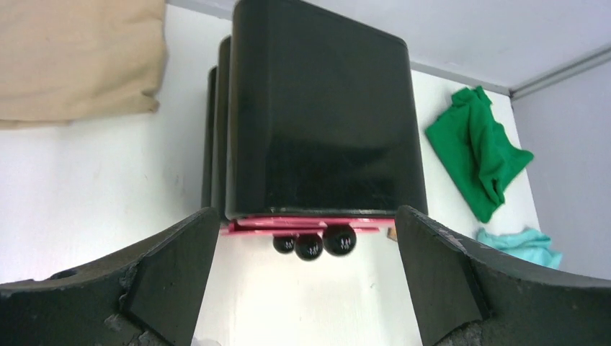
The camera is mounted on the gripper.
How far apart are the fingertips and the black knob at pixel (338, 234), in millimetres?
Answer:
126 mm
